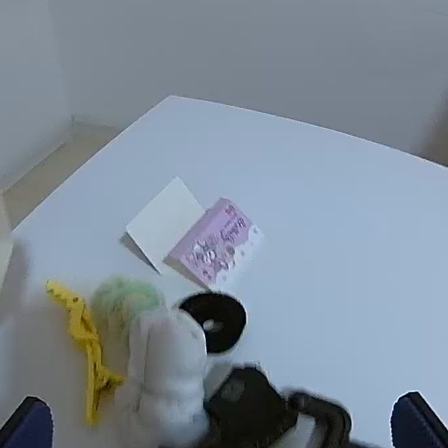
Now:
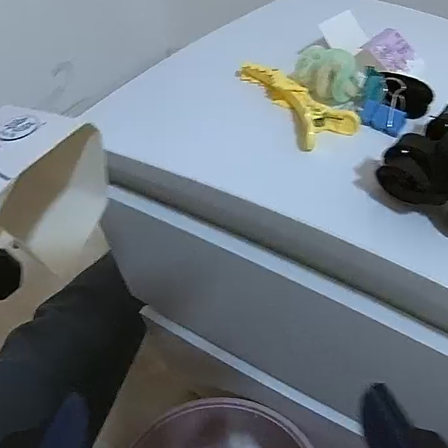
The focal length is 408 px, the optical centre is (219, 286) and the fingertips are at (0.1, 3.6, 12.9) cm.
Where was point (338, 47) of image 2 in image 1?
[147, 255]
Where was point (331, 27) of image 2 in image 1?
[148, 216]
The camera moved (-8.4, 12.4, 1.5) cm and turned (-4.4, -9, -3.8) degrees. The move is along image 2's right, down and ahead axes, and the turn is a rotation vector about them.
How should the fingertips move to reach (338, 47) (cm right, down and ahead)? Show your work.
In image 1: (147, 255)
Lens distortion: too large to triangulate
Estimated depth ≈ 25.0 cm
Right of the camera ≈ 8.6 cm
Down from the camera ≈ -17.3 cm
From the fingertips = (right, down, depth) - fingertips = (8.6, -17.3, 25.0) - (0.1, 3.6, 12.9) = (8.5, -20.9, 12.1) cm
Between the fingers? no
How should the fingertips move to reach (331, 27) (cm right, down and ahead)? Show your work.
In image 1: (148, 216)
Lens distortion: too large to triangulate
Estimated depth ≈ 24.5 cm
Right of the camera ≈ 8.2 cm
Down from the camera ≈ -18.8 cm
From the fingertips = (right, down, depth) - fingertips = (8.2, -18.8, 24.5) - (0.1, 3.6, 12.9) = (8.1, -22.4, 11.6) cm
Between the fingers? no
